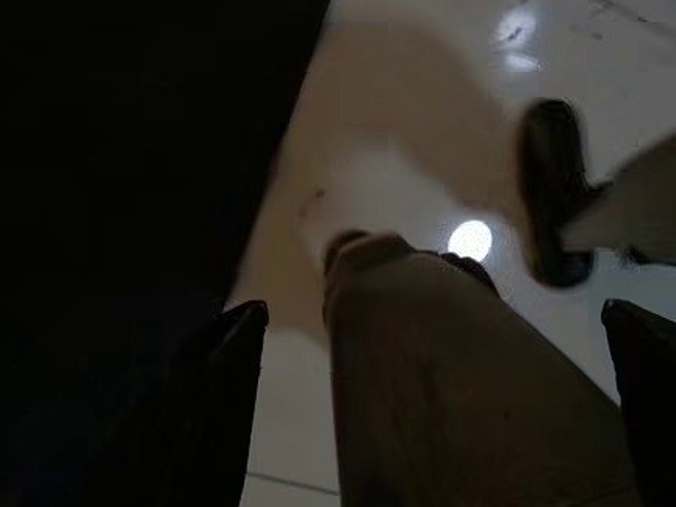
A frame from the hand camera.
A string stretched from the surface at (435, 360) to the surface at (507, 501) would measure 1.7 in.
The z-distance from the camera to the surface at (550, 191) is 22.5 in.
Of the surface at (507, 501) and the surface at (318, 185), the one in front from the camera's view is the surface at (507, 501).
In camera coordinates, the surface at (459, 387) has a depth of 5.0 in.
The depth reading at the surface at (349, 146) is 22.7 in.
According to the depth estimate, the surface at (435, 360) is 5.5 in from the camera.
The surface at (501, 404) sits 4.7 in from the camera.
